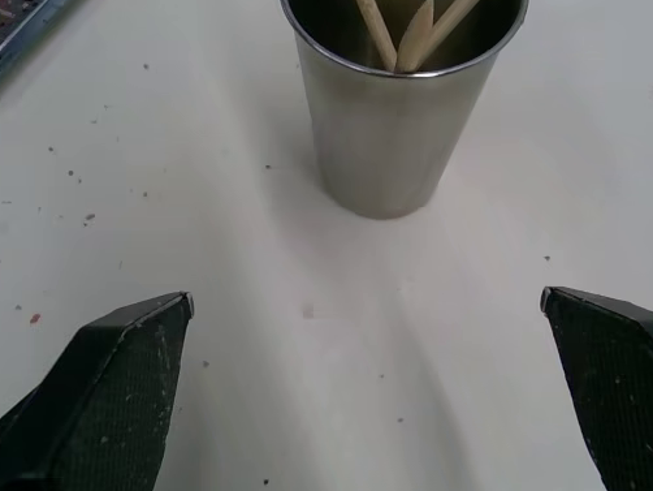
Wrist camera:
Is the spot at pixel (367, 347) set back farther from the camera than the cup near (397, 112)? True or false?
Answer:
true
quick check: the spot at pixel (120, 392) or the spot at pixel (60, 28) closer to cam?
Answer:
the spot at pixel (120, 392)
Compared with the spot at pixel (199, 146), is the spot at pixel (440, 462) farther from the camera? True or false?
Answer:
false
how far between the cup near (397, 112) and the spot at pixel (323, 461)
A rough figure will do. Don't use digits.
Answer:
one hundred eleven millimetres
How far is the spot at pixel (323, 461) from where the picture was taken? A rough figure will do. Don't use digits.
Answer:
one hundred sixty-five millimetres
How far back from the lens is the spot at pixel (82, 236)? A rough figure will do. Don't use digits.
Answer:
two hundred five millimetres
